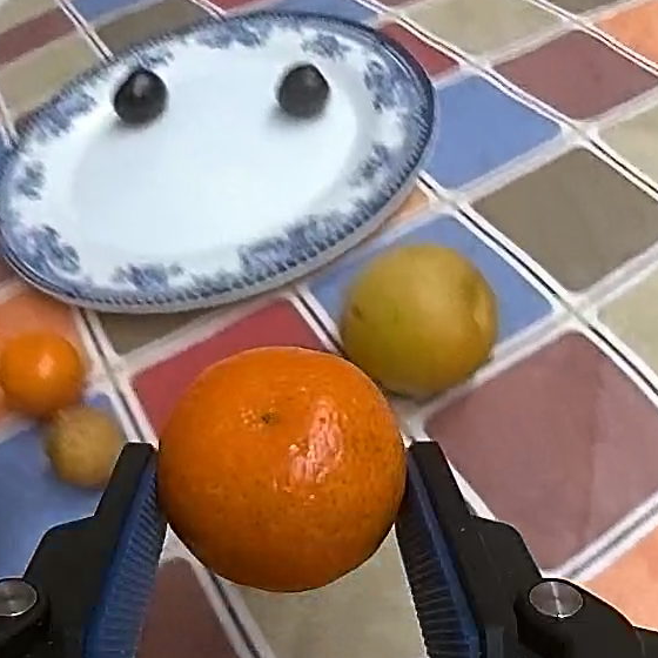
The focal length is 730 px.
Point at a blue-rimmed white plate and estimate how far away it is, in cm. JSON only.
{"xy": [213, 203], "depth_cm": 31.7}
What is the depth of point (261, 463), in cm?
9.8
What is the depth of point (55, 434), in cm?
22.5
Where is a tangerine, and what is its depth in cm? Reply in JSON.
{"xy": [37, 368], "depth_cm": 24.4}
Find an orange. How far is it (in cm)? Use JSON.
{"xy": [279, 452], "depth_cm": 9.8}
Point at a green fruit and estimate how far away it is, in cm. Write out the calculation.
Pixel: (422, 309)
Edge pixels: (366, 267), (472, 373)
Apparent size = sqrt((472 - 366)**2 + (373 - 267)**2) = 150 px
Physical size ~ 4.5 cm
Distance = focal length * physical size / apparent size = 730 * 4.5 / 150 = 21.9 cm
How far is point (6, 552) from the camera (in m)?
0.222
